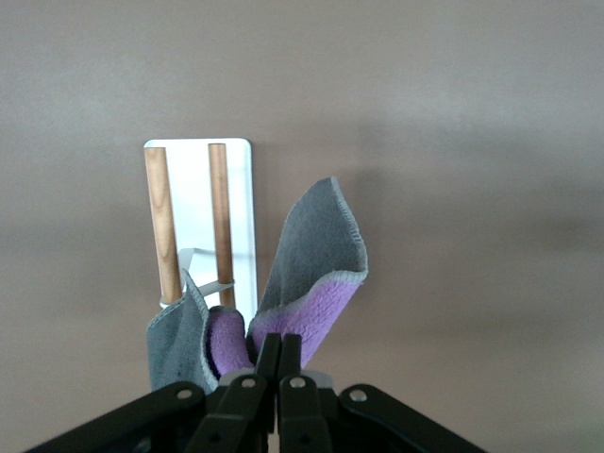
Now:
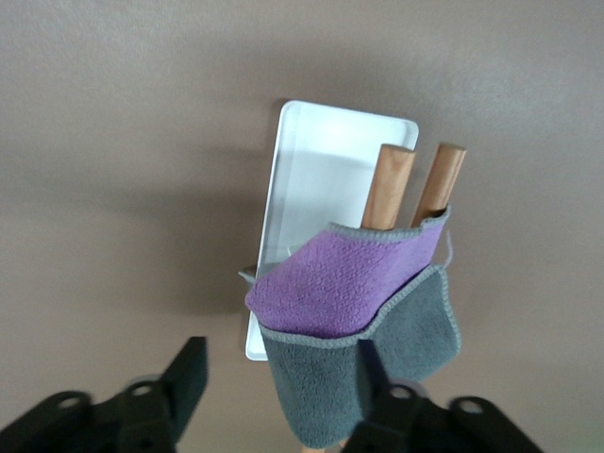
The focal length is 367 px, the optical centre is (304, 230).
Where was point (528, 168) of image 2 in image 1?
[356, 156]
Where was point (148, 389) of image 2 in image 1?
on the gripper
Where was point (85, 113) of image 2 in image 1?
[10, 173]
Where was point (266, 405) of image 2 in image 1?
hidden
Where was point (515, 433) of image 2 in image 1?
on the gripper
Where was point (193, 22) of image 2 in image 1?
[71, 101]
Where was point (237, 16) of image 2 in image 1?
[99, 92]
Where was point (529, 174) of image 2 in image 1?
[359, 161]
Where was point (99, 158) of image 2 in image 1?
[25, 202]
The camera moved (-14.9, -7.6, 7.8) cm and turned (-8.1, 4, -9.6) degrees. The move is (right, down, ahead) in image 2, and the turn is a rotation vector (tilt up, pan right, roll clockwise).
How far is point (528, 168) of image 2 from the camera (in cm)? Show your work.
In image 1: (356, 156)
Lens distortion: small
With the camera's turn undone = (356, 156) rotated by (8.1, -4, 9.6) degrees = (348, 109)
Disparity in x = 348 - 528 = -180 px
Pixels from centre = 348 - 304 = 44 px
Depth = (focal length * move right - pixels from centre * move ahead) / disparity = (367 * (-14.9) - 44 * 7.8) / (-180) = (-5468.3 - 343.2) / (-180) = -5811.5 / (-180) = 32.3 cm
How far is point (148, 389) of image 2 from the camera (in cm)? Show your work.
In image 1: it moves with the camera, so can't triangulate
Depth by eye ≈ 11.3 cm
